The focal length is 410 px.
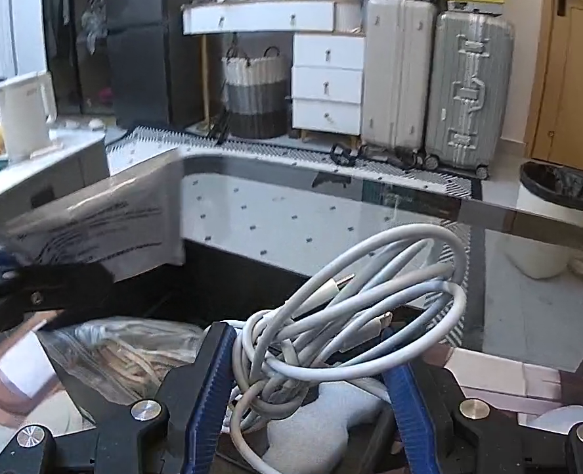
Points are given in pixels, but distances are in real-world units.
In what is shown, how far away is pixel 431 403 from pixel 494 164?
2099 mm

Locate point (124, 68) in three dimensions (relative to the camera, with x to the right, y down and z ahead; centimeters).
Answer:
(-103.8, -102.7, 217.6)

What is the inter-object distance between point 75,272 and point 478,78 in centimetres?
174.4

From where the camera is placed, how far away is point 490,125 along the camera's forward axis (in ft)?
5.143

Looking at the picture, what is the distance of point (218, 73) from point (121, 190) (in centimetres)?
235.4

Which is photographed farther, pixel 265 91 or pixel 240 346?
pixel 265 91

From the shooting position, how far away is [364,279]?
0.115 metres

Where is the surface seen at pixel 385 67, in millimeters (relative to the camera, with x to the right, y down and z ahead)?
(412, -756, 1651)

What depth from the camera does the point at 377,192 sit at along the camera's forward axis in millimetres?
525

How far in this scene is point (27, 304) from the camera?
0.409ft

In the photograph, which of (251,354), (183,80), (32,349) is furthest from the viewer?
(183,80)

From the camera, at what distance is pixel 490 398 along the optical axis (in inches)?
9.01

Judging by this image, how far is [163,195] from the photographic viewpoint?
0.165 meters

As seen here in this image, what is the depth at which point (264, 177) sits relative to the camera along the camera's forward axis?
1.874ft

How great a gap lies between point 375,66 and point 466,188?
67.8cm

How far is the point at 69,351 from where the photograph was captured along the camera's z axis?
0.172m

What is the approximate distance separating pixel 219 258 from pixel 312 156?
1.695 m

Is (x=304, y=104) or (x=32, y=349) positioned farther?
(x=304, y=104)

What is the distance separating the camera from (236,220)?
17.93 inches

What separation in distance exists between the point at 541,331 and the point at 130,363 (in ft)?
1.030

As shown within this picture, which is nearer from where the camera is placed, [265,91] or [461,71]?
[461,71]

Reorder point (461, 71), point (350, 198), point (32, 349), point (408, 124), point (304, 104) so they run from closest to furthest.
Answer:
1. point (32, 349)
2. point (350, 198)
3. point (461, 71)
4. point (408, 124)
5. point (304, 104)

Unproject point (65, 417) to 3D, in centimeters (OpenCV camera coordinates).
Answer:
(-14.7, 11.6, 21.2)
